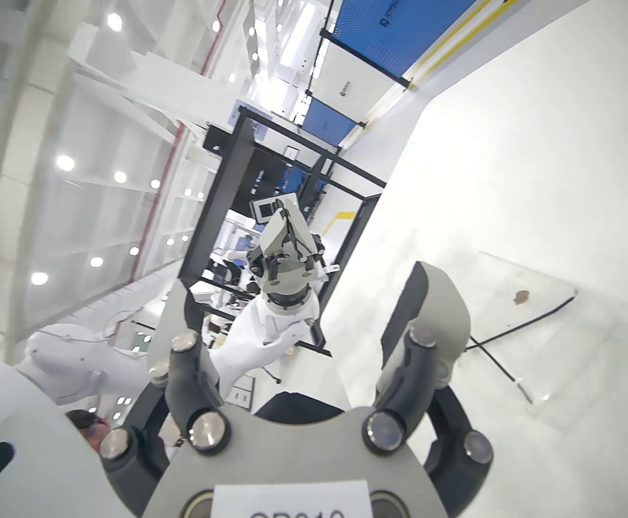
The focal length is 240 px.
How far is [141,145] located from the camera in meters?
2.848

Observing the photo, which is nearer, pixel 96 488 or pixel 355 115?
pixel 96 488

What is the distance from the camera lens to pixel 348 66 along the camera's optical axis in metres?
2.106

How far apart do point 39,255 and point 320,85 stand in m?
3.228

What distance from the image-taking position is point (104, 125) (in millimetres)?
2232

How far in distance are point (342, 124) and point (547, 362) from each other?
304.0 cm

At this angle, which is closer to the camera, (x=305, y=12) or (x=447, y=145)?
(x=447, y=145)

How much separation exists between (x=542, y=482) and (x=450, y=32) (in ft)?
7.274

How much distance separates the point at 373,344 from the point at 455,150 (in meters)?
0.329

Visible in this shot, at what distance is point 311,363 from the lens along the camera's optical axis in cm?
168.4

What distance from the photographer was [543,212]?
205 mm

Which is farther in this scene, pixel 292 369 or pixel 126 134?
pixel 126 134

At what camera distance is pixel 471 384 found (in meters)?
0.206

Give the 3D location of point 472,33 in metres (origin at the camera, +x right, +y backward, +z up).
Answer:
(1.063, -1.353, 1.398)

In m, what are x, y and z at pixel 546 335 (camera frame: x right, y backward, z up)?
(0.183, -0.168, -0.061)

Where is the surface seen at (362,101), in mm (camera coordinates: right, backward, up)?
(609, -2445, 1602)

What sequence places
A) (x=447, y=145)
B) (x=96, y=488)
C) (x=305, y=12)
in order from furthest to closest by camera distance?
(x=305, y=12), (x=447, y=145), (x=96, y=488)

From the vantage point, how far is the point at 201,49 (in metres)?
2.867

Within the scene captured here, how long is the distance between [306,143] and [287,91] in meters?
3.967

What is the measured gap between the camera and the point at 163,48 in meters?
2.331

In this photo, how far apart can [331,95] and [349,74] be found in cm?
38.7

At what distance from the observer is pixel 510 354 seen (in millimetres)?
186

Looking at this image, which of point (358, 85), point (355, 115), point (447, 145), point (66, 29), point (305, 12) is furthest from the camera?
point (305, 12)
